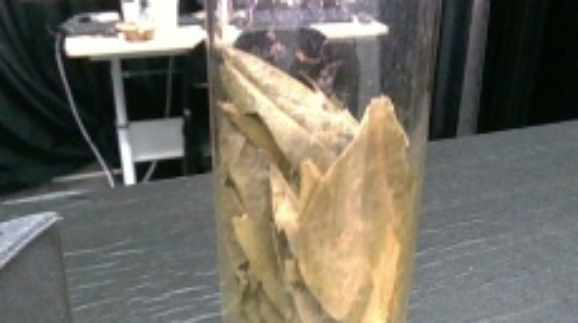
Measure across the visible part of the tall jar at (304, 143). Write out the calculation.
Real size ≈ 6.3 cm
Endpoints: (213, 143), (425, 143)
Size in pixels = 425 - 213 = 212 px
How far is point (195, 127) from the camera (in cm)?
174.8
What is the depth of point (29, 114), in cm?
203.0
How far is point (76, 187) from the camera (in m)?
2.192
